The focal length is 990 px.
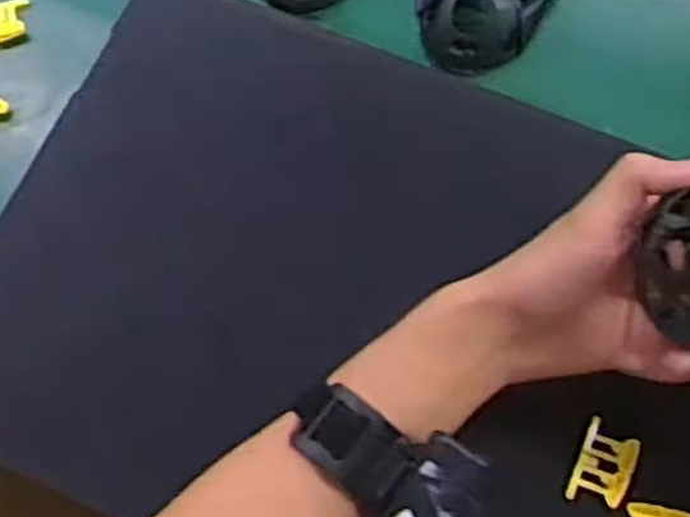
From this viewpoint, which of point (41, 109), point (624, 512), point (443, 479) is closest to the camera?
point (443, 479)

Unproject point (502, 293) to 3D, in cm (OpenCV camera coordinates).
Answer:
(7.0, 1.6, 44.3)

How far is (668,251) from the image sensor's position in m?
0.463

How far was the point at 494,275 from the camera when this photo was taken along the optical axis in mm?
443

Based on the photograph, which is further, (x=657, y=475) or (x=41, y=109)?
(x=41, y=109)

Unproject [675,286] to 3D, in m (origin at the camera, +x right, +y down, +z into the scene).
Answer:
(0.150, 0.013, 0.454)

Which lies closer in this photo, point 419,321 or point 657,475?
point 419,321

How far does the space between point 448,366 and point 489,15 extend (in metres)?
0.240

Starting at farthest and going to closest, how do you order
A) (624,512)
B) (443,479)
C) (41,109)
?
(41,109)
(624,512)
(443,479)

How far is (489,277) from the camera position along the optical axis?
44.4 centimetres

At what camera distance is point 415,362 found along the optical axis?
1.492 ft

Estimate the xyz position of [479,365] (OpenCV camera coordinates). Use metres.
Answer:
(0.061, 0.049, 0.452)

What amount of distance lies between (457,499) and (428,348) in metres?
0.069

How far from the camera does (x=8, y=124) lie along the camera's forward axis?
1.898ft

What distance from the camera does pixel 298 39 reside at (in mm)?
603

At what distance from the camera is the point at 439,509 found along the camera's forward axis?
1.396 ft

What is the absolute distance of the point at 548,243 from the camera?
0.438m

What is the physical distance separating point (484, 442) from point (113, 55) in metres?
0.312

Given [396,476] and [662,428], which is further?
[662,428]

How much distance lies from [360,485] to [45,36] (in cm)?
33.7

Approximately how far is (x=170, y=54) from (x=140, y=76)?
0.023 metres

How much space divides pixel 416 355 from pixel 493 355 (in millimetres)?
35

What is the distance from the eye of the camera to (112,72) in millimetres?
593
